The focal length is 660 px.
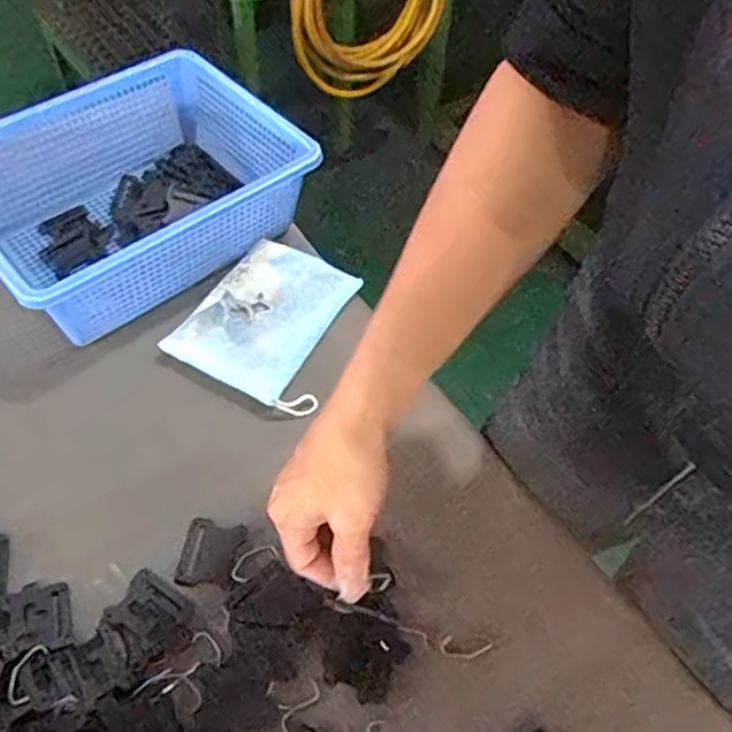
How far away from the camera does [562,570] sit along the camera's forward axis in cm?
48.9

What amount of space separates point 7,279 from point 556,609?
47.7cm

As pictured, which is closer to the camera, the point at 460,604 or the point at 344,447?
the point at 344,447

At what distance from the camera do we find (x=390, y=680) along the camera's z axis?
1.463 ft

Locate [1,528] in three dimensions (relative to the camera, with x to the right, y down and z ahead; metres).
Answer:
(-0.276, 0.124, 0.482)

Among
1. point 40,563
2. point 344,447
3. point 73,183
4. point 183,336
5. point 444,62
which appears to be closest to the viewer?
point 344,447

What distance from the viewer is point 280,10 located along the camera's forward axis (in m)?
1.45

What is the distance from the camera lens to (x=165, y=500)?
52.2 cm

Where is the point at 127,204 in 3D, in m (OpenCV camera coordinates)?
(-0.261, -0.175, 0.708)

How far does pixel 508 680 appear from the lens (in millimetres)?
454

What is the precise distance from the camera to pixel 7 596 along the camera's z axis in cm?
45.0

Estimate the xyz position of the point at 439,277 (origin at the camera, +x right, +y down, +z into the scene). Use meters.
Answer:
(0.037, -0.045, 0.346)

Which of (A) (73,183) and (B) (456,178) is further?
(A) (73,183)

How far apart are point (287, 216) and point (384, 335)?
37.2 cm

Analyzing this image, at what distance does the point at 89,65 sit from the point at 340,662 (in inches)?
72.49

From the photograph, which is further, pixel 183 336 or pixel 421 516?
pixel 183 336

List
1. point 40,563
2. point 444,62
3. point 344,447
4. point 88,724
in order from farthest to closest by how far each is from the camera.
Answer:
point 444,62, point 40,563, point 88,724, point 344,447

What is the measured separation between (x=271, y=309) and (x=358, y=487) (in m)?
0.30

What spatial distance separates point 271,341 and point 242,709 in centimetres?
29.2

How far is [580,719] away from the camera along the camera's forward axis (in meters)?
0.44

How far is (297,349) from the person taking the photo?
591 millimetres

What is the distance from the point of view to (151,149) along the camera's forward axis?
0.74 m

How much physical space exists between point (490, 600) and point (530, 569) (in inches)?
1.46
